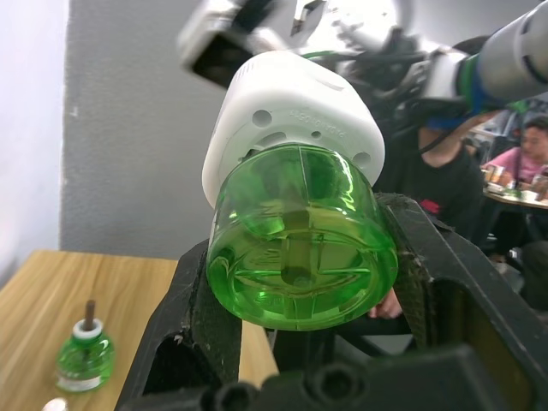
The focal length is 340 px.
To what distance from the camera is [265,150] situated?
0.092 m

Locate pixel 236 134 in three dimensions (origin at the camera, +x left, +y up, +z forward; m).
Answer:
(0.011, 0.022, 0.100)

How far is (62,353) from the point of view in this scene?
0.855ft

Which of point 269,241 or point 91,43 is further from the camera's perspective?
point 91,43

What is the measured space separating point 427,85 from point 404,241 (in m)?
0.283

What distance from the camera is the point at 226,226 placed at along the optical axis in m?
0.072

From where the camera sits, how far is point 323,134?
99mm

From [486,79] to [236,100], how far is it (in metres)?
0.278

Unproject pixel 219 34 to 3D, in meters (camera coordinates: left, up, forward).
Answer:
(0.033, 0.104, 0.199)

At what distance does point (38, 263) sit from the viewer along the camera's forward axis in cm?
40.2

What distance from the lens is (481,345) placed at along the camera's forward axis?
0.225 feet

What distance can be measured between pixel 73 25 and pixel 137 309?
1.443ft

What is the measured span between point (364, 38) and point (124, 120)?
43.7 centimetres

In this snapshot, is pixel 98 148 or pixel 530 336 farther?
pixel 98 148

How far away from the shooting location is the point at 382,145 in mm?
109

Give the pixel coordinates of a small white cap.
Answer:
(56, 404)

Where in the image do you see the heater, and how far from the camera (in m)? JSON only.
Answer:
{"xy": [291, 112], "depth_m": 0.096}

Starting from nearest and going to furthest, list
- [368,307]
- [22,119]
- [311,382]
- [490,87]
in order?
[311,382]
[368,307]
[490,87]
[22,119]

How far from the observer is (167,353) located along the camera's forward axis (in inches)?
2.51
